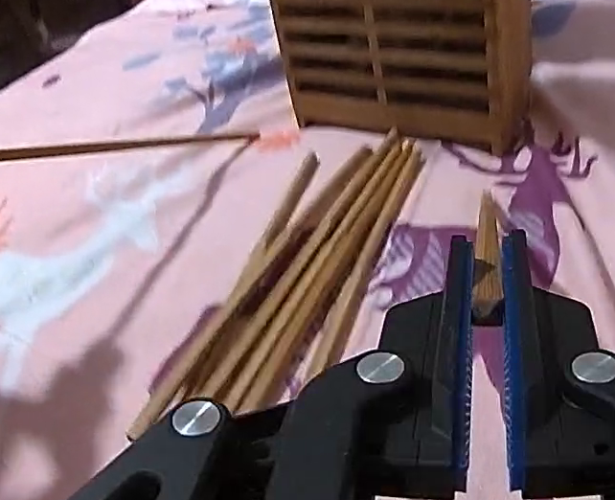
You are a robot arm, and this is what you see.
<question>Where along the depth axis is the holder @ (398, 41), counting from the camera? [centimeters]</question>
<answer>30.3 centimeters</answer>
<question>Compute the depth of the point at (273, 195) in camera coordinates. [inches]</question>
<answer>13.0 inches</answer>
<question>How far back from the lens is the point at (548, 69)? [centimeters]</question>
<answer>35.0 centimeters</answer>
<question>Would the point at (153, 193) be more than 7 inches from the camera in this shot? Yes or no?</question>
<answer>yes</answer>
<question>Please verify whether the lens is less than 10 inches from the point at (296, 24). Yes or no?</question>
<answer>no</answer>
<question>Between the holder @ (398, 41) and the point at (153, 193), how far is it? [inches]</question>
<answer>6.9 inches</answer>
